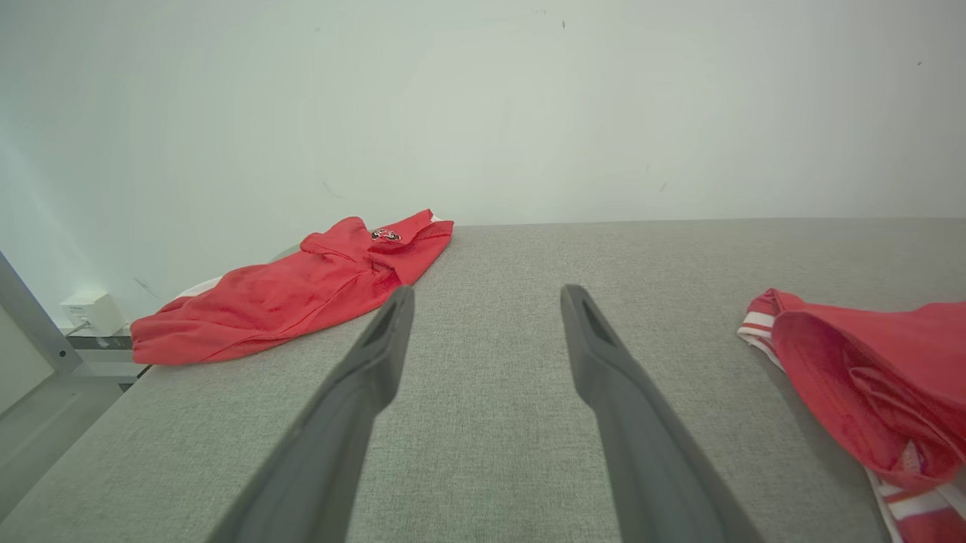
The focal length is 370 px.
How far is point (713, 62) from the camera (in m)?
0.532
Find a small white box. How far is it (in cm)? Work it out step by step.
Position in the image: (88, 308)
Endpoints: (81, 293), (107, 336)
Size in the image = √((107 - 81)² + (336 - 293)²) = 50 px
Physical size ≈ 10.6 cm
Depth = focal length × physical size / size in the image = 370 × 10.6 / 50 = 78.4 cm
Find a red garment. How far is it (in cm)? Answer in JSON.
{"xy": [276, 300], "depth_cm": 32.1}
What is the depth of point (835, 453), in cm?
19.1
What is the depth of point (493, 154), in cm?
60.5
